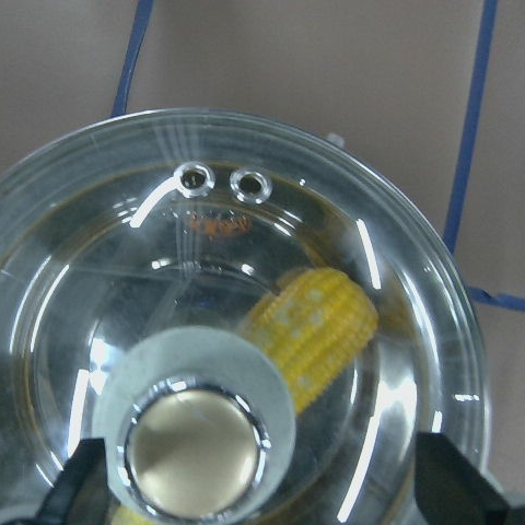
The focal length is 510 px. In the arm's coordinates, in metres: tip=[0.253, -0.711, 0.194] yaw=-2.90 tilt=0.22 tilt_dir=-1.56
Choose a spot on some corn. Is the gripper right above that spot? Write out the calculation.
Corn: at (313, 327)
Spot straight below the gripper: (257, 445)
Error right in the image ≈ 0.038 m
Error up in the image ≈ 0.034 m
Image right, in the arm's axes = (cos(yaw), sin(yaw)) = (cos(-2.90), sin(-2.90)) = (-0.971, -0.239)
Image up, in the arm's axes = (-sin(yaw), cos(yaw)) = (0.239, -0.971)
Move = error right × image right + error up × image up = 0.038 × (-0.971, -0.239) + 0.034 × (0.239, -0.971) = (-0.029, -0.042) m
Goal = tip + move = (0.253, -0.711) + (-0.029, -0.042) = (0.224, -0.753) m
Distance to move = √((-0.029)² + (-0.042)²) = 0.051 m
Lined up (within 0.02 m)? 0.051 ≥ 0.02, so no
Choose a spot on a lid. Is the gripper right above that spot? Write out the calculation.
Lid: at (207, 263)
Spot straight below the gripper: (257, 445)
Error right in the image ≈ -0.011 m
Error up in the image ≈ 0.072 m
Image right, in the arm's axes = (cos(yaw), sin(yaw)) = (cos(-2.90), sin(-2.90)) = (-0.971, -0.239)
Image up, in the arm's axes = (-sin(yaw), cos(yaw)) = (0.239, -0.971)
Move = error right × image right + error up × image up = -0.011 × (-0.971, -0.239) + 0.072 × (0.239, -0.971) = (0.028, -0.067) m
Goal = tip + move = (0.253, -0.711) + (0.028, -0.067) = (0.281, -0.778) m
Distance to move = √(0.028² + (-0.067)²) = 0.073 m
Lined up (within 0.02 m)? 0.073 ≥ 0.02, so no
